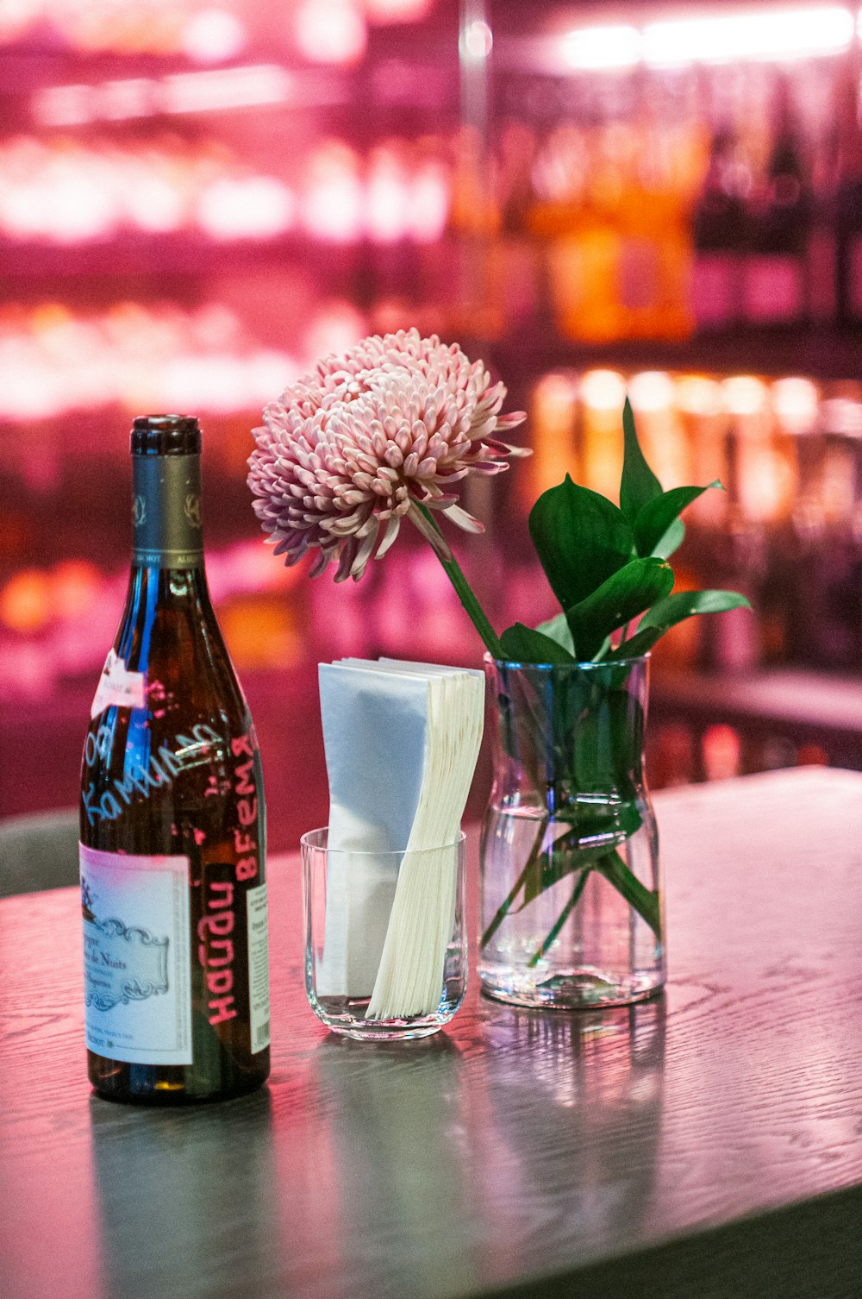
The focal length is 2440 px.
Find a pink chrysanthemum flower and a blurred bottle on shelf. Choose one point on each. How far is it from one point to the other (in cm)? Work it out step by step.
Pink chrysanthemum flower: at (375, 448), depth ≈ 109.2 cm
Blurred bottle on shelf: at (780, 228), depth ≈ 289.9 cm
Difference across the image ≈ 60.2 cm
Depth difference = 289.9 − 109.2 = 180.7 cm
Distance = √(difference across the image² + depth difference²) = √(60.2² + 180.7²) = 190.5 cm
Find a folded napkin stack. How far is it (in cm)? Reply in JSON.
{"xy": [395, 812], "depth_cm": 112.3}
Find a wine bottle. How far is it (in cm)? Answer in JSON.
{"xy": [174, 820], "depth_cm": 106.1}
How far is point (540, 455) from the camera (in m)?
3.39
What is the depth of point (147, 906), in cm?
104.6
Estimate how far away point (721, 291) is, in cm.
294.5
